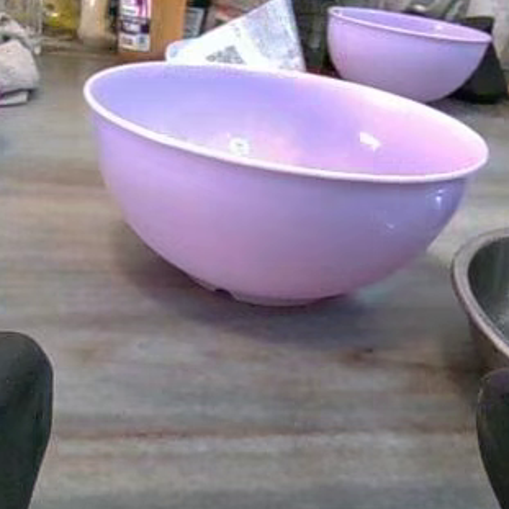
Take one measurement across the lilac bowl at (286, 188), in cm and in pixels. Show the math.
Physical size ≈ 11.0 cm
Edges: (102, 169), (455, 207)
Size in pixels = √((455 - 102)² + (207 - 169)²) = 355 px
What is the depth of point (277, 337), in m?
0.225
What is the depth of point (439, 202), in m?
0.193
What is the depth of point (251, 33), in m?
0.544
